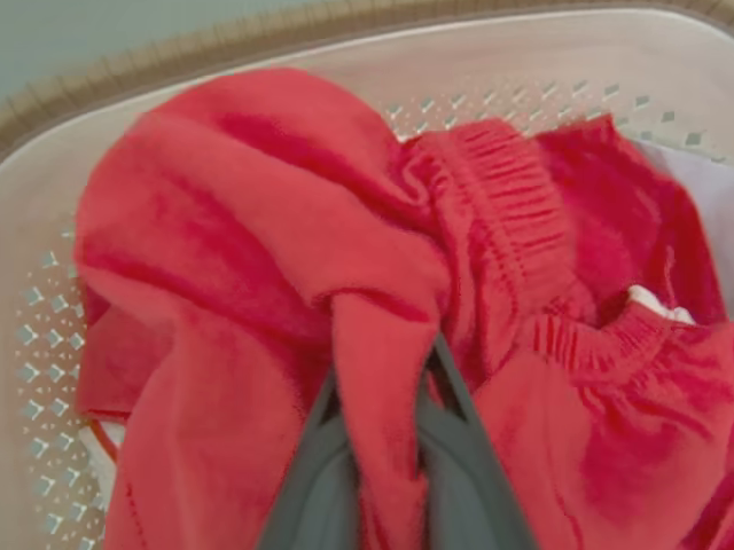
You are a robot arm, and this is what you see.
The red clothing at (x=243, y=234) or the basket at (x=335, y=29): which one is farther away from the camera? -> basket
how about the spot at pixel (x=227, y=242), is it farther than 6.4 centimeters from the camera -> Yes.
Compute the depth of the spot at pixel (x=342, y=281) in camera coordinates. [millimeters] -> 92
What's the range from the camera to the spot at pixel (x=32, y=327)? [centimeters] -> 20.4
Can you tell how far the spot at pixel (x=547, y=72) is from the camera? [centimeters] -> 22.4
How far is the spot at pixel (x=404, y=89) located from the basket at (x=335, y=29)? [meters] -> 0.045
